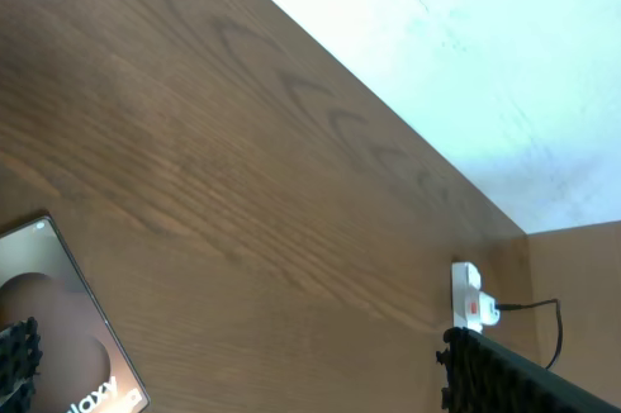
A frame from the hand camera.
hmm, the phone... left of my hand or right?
left
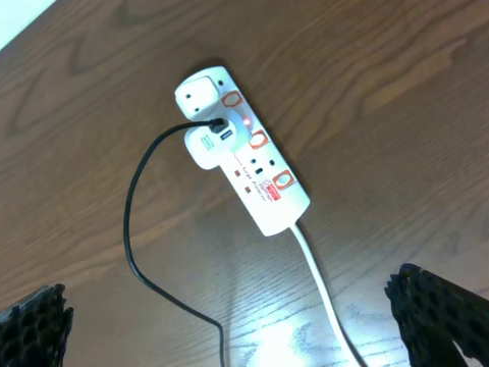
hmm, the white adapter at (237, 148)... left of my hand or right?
right
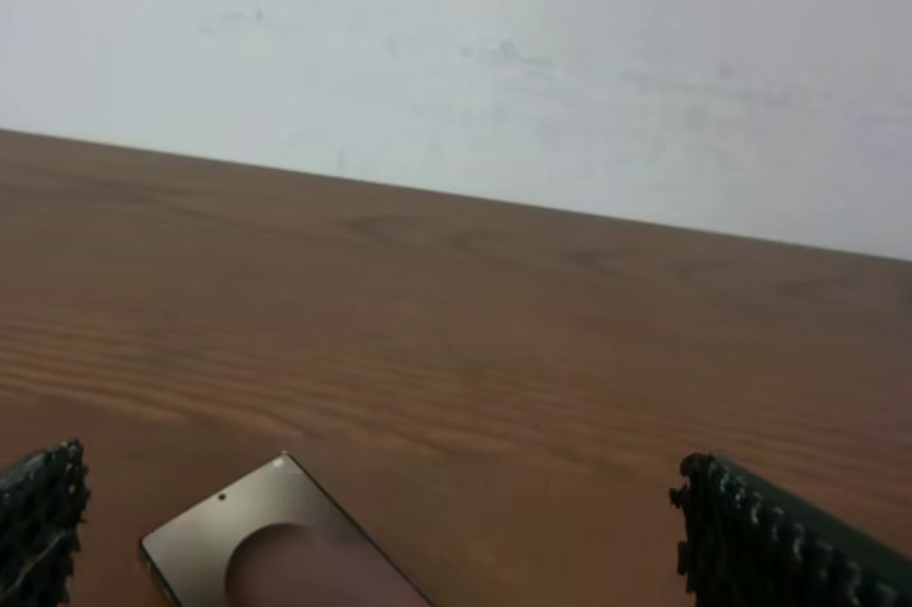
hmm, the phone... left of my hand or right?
left
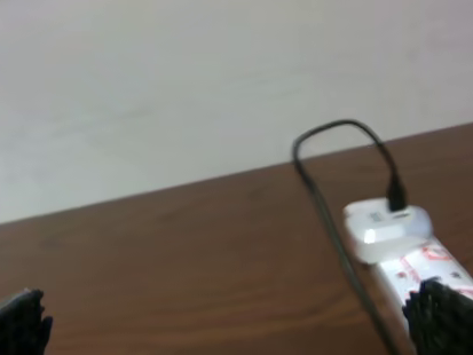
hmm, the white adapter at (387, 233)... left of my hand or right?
right
